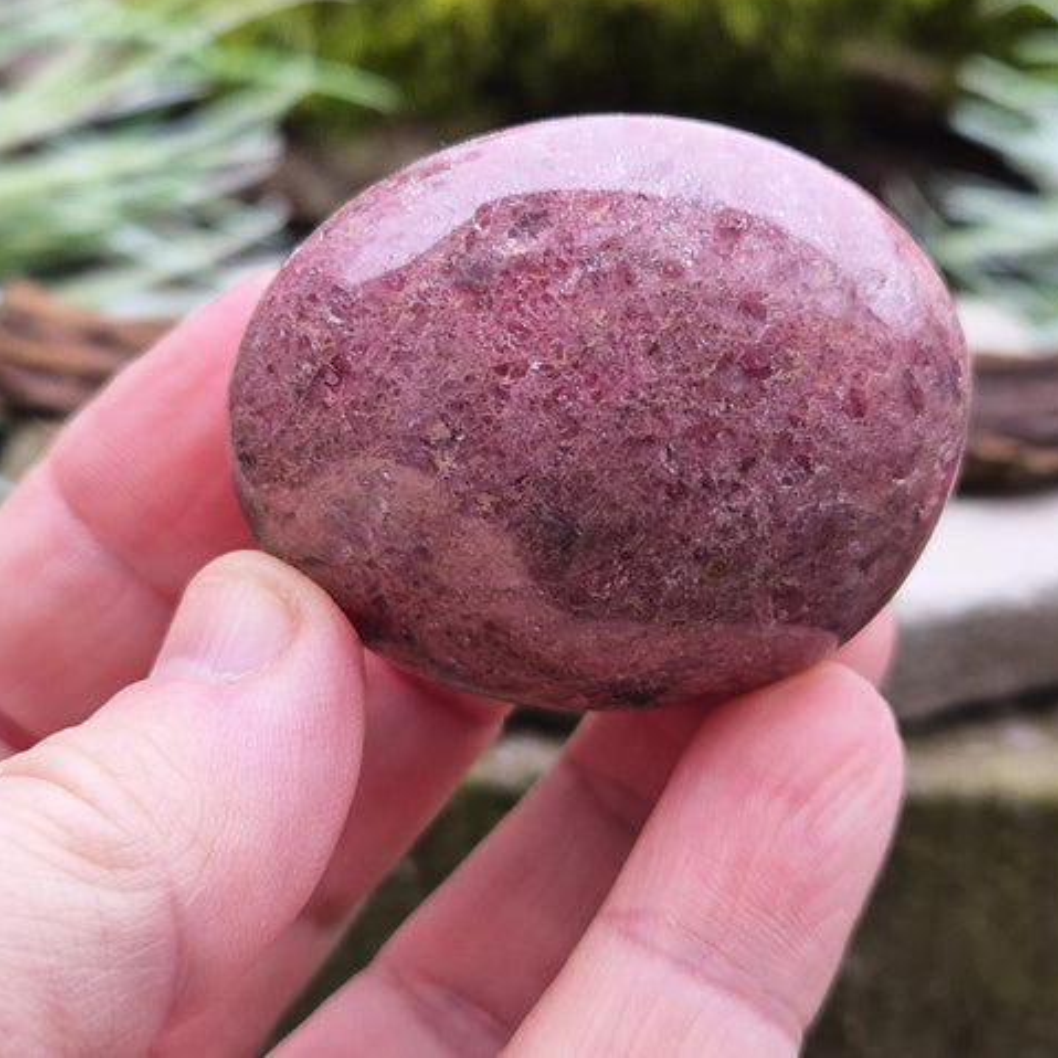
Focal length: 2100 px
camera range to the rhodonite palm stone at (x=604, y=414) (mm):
167
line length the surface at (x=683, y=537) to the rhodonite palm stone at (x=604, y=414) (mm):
12
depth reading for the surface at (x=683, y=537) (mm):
168
